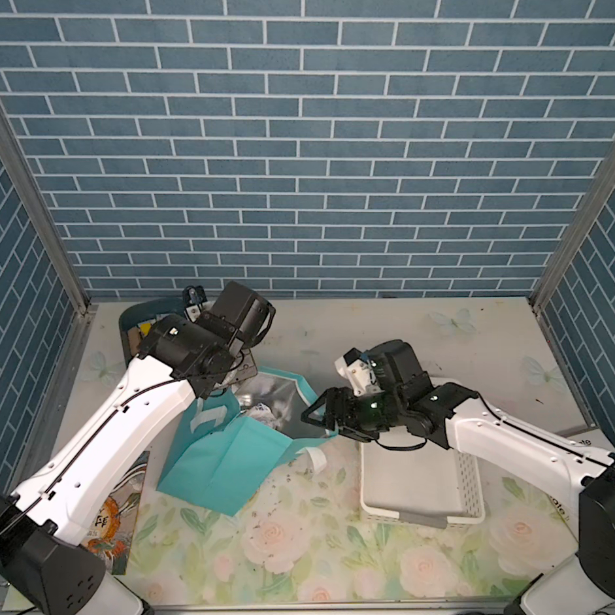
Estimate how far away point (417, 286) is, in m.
1.247
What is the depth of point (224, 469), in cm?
79.4
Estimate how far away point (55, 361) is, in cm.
116.5
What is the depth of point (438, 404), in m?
0.639
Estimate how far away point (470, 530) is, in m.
0.868
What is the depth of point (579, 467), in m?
0.488
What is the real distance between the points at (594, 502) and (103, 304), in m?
1.130
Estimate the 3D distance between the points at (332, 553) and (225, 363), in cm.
48.8
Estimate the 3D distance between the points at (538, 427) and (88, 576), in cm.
50.0
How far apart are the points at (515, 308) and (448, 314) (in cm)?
18.0
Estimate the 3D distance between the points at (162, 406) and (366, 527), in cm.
54.6
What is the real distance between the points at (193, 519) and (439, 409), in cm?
50.9
